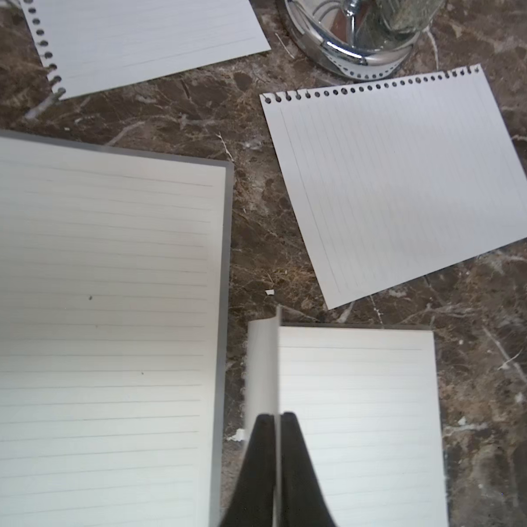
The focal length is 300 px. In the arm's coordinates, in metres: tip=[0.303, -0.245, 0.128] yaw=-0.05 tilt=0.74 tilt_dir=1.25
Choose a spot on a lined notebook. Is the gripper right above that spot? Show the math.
Lined notebook: at (106, 45)
Spot straight below the gripper: (233, 381)
Offset right in the picture ≈ -0.108 m
Offset up in the picture ≈ 0.237 m
Picture right, in the arm's axes = (cos(yaw), sin(yaw)) = (cos(-0.05), sin(-0.05)) = (0.999, -0.050)
Picture up, in the arm's axes = (-sin(yaw), cos(yaw)) = (0.050, 0.999)
Move = offset right × picture right + offset up × picture up = -0.108 × (0.999, -0.050) + 0.237 × (0.050, 0.999) = (-0.096, 0.242) m
Target = tip + move = (0.303, -0.245) + (-0.096, 0.242) = (0.207, -0.003) m
Distance to move = √((-0.096)² + 0.242²) = 0.260 m
Lined up (within 0.02 m)? 0.260 ≥ 0.02, so no
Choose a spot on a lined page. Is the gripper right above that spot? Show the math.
Lined page: at (357, 377)
Spot straight below the gripper: (233, 381)
Offset right in the picture ≈ 0.092 m
Offset up in the picture ≈ 0.000 m
Picture right, in the arm's axes = (cos(yaw), sin(yaw)) = (cos(-0.05), sin(-0.05)) = (0.999, -0.050)
Picture up, in the arm's axes = (-sin(yaw), cos(yaw)) = (0.050, 0.999)
Move = offset right × picture right + offset up × picture up = 0.092 × (0.999, -0.050) + 0.000 × (0.050, 0.999) = (0.092, -0.005) m
Target = tip + move = (0.303, -0.245) + (0.092, -0.005) = (0.395, -0.250) m
Distance to move = √(0.092² + (-0.005)²) = 0.092 m
Lined up (within 0.02 m)? 0.092 ≥ 0.02, so no
